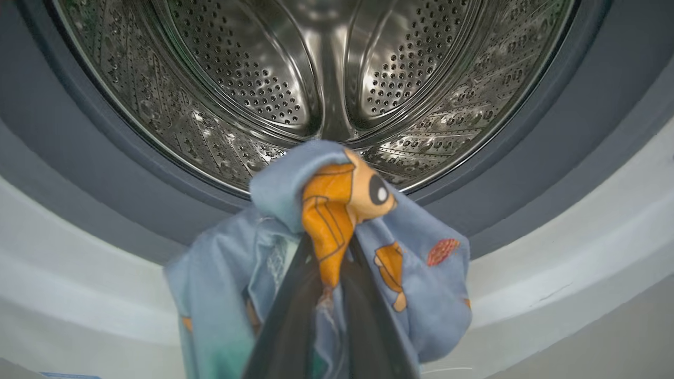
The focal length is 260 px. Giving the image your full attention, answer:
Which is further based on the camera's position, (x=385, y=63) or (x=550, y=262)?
(x=385, y=63)

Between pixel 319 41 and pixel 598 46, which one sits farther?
pixel 319 41

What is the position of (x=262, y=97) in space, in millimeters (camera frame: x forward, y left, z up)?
(472, 137, 158)

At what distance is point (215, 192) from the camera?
20.7 cm

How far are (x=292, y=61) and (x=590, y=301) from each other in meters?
0.47

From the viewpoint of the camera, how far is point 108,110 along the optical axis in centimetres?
15.9

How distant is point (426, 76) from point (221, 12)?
34.6 centimetres

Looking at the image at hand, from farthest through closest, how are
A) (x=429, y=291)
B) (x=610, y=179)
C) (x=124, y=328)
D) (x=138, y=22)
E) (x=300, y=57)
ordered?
(x=300, y=57), (x=138, y=22), (x=124, y=328), (x=610, y=179), (x=429, y=291)

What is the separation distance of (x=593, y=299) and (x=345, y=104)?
1.346 ft

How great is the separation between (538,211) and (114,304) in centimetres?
28.2

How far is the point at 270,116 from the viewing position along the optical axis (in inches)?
19.49

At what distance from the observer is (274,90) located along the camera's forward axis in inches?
18.34

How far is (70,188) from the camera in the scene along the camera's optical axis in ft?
0.37

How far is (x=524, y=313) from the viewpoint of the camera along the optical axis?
0.20m

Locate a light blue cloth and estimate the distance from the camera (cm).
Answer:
(426,295), 10.9 cm

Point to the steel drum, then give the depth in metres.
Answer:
(321, 79), 0.444 metres

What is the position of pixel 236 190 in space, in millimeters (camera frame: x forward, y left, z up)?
(227, 89, -6)

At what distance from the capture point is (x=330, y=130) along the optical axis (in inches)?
20.01

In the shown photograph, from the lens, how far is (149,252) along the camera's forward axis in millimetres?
146
